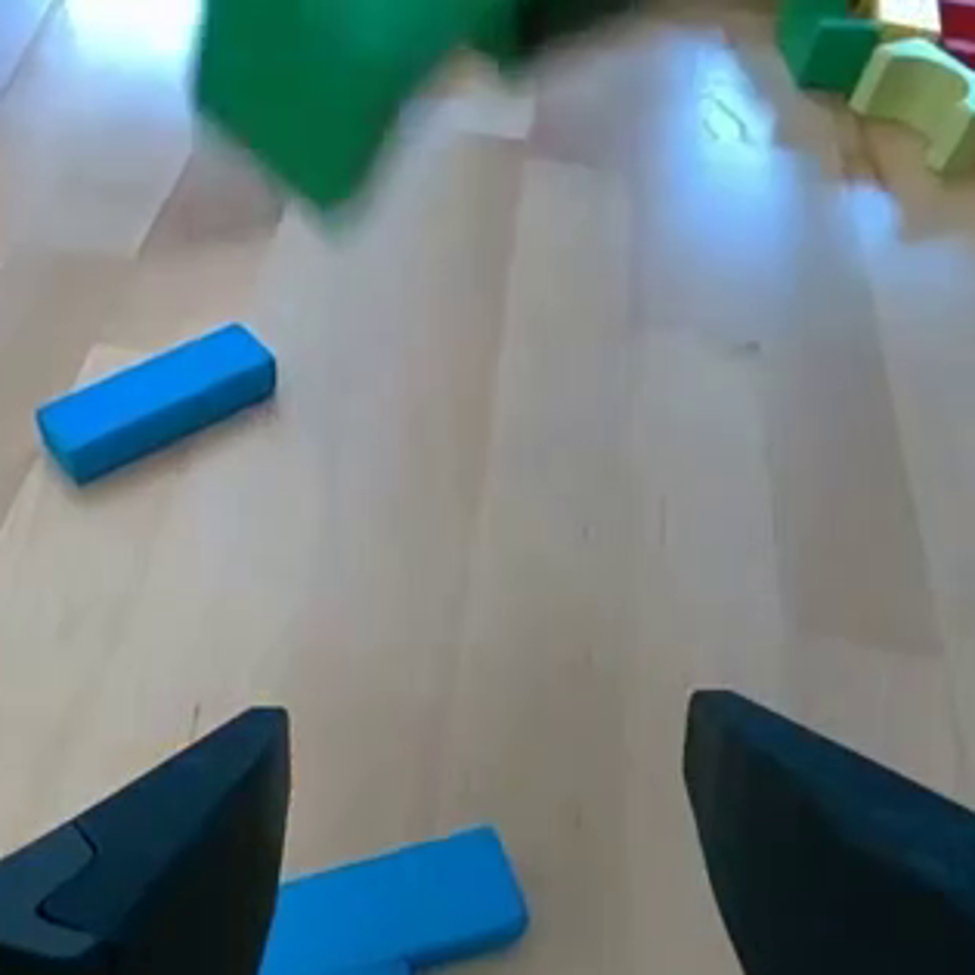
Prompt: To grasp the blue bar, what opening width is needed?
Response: Maybe 2.9 centimeters.

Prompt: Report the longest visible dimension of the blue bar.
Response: Around 7.9 centimeters, longest side.

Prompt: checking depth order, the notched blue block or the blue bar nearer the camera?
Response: The nearer one is the notched blue block.

